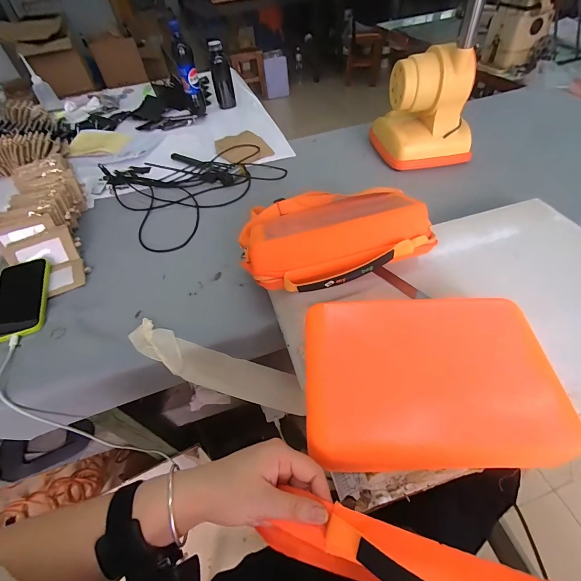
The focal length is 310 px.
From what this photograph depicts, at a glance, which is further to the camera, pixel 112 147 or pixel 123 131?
pixel 123 131

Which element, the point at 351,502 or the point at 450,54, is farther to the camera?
the point at 450,54

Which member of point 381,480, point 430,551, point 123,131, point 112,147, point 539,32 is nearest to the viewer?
point 430,551

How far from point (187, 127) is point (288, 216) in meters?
0.688

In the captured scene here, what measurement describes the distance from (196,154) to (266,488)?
0.886 m

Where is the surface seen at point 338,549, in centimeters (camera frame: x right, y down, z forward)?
(3.7, 20.1, 24.3)

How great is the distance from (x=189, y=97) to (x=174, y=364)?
3.202ft

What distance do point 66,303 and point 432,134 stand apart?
0.822 m

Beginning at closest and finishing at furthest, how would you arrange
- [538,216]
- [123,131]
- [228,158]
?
[538,216]
[228,158]
[123,131]

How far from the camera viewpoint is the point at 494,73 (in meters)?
1.250

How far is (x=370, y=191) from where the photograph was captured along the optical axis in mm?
535

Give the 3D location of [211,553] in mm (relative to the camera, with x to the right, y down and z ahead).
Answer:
(-219, 726, 868)

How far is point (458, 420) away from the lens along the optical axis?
1.107 feet

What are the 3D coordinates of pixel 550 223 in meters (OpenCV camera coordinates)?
(0.454, -0.116, 0.548)

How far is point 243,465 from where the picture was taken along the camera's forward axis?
268 mm

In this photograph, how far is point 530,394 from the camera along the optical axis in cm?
31.9

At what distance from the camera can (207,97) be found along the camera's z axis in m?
1.166

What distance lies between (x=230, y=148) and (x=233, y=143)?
0.026 meters

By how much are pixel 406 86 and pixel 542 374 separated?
1.995 ft

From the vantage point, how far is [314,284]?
415 millimetres

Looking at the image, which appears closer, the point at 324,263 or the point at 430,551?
the point at 430,551

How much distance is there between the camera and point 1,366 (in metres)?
0.465

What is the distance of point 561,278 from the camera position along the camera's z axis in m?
0.534
